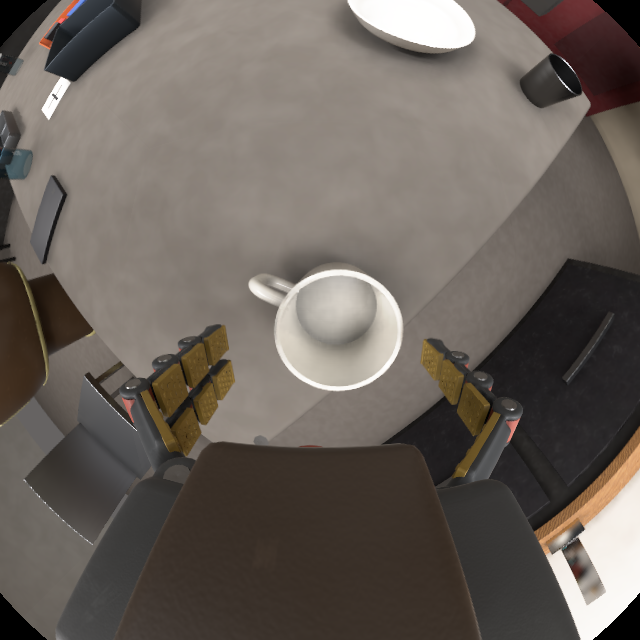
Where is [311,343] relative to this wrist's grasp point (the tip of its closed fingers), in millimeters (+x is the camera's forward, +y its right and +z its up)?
(101, -13, -3)

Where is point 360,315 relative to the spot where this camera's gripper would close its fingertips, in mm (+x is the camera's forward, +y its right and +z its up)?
(107, 41, 27)

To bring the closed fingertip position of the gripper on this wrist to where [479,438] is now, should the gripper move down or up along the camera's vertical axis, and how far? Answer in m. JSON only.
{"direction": "down", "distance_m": 0.020}

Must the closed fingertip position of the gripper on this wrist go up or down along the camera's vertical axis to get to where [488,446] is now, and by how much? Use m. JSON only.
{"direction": "down", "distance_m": 0.021}

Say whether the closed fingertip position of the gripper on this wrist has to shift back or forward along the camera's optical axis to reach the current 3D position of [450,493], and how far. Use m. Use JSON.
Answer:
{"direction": "back", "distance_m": 0.128}

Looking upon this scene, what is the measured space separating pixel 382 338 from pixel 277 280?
0.12 metres

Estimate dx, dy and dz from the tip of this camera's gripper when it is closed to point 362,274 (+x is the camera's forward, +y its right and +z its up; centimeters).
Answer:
(1.0, 2.7, 5.5)

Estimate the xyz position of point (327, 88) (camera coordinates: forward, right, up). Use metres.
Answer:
(0.200, 0.008, 0.259)

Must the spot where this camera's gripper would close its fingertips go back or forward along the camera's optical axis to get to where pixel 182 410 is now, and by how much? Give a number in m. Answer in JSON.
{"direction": "back", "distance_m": 0.056}

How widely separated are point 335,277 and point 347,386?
115 mm

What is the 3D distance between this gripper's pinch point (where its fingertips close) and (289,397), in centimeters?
17.5

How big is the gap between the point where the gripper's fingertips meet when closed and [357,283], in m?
0.12

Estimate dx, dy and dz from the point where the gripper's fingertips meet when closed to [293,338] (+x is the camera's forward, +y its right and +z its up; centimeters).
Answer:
(6.9, -2.8, 0.5)

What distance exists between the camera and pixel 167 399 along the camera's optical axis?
9.4 centimetres

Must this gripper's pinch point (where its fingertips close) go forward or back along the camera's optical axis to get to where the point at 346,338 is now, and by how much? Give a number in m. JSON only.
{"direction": "forward", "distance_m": 0.116}

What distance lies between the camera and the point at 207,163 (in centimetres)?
23.1

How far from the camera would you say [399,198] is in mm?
239

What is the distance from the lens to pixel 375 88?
0.646 ft

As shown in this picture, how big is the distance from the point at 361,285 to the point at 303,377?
0.386 feet

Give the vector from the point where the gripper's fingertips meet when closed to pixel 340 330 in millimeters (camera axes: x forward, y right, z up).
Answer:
(113, 19, 11)
